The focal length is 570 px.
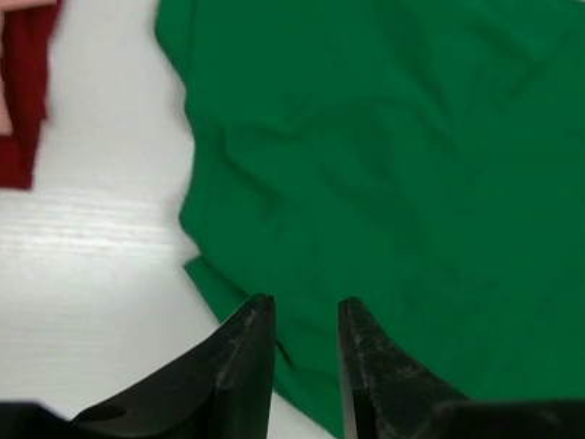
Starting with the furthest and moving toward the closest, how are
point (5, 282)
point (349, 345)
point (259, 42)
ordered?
point (259, 42)
point (5, 282)
point (349, 345)

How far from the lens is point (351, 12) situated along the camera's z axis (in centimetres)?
39.1

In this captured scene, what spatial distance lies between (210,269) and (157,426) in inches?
11.39

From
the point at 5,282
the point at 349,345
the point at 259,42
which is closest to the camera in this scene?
the point at 349,345

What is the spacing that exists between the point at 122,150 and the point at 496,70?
0.869 feet

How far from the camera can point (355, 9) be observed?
392mm

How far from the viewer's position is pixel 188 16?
37.3 cm

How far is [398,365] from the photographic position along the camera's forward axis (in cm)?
9.4

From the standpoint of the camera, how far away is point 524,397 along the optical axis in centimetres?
39.3

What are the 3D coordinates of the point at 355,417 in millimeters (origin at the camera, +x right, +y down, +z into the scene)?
(8, 25, 71)

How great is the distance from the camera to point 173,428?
64mm

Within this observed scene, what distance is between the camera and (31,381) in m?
0.339

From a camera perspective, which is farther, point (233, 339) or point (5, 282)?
point (5, 282)

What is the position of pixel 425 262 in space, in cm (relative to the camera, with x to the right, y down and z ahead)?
(9.1, 2.9, 38.4)

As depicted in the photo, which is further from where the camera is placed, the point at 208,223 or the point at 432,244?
the point at 432,244

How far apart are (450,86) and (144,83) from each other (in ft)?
0.670

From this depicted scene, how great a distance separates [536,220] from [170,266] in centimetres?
26.0

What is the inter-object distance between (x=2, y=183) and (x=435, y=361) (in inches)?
11.49

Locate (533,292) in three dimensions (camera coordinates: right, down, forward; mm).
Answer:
(174, 53, 399)

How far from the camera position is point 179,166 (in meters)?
0.368

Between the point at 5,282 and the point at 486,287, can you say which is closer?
the point at 5,282

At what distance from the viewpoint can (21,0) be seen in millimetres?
330

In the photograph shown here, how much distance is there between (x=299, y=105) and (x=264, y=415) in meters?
0.282
